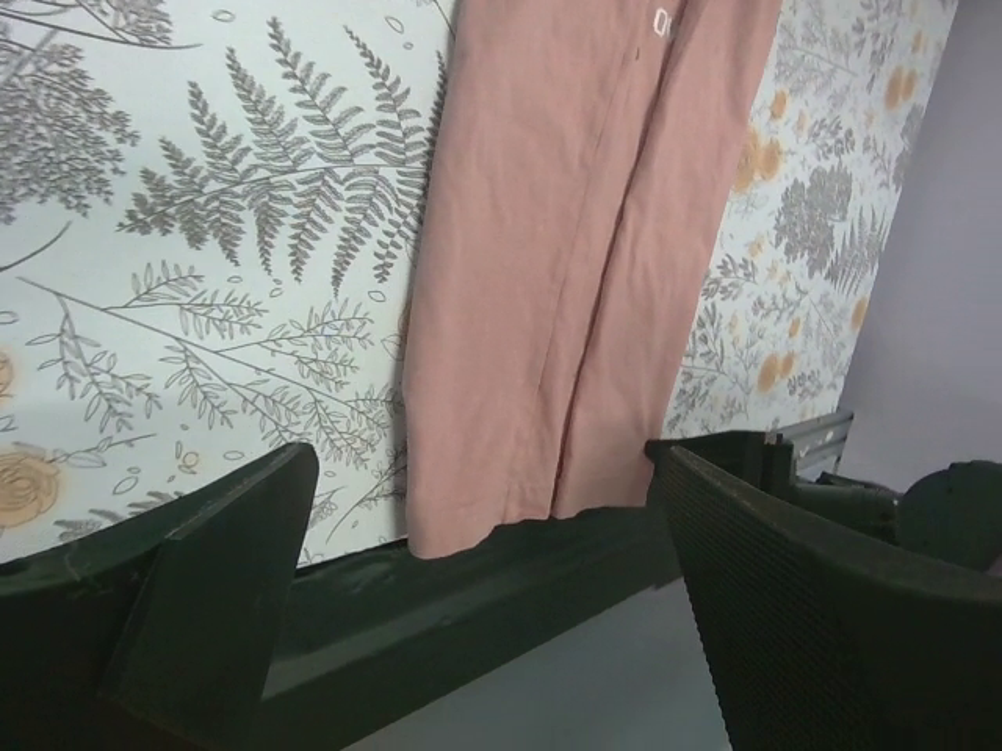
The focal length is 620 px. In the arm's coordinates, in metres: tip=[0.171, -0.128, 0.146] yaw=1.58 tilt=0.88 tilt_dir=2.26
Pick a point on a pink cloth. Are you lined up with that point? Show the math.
Pink cloth: pixel (597, 118)
Going straight down, the gripper lands at: (255, 337)
Gap right in the picture ≈ 0.190 m
Gap up in the picture ≈ 0.083 m
Picture right, in the arm's axes = (cos(yaw), sin(yaw)) = (cos(1.58), sin(1.58)) = (-0.009, 1.000)
Picture up, in the arm's axes = (-sin(yaw), cos(yaw)) = (-1.000, -0.009)
Move = gap right * picture right + gap up * picture up = 0.190 * (-0.009, 1.000) + 0.083 * (-1.000, -0.009) = (-0.085, 0.189) m
Goal = tip + move = (0.171, -0.128) + (-0.085, 0.189) = (0.086, 0.061) m
Length of the move = sqrt((-0.085)^2 + 0.189^2) = 0.207 m
Lined up (within 0.02 m)? 0.207 >= 0.02, so no
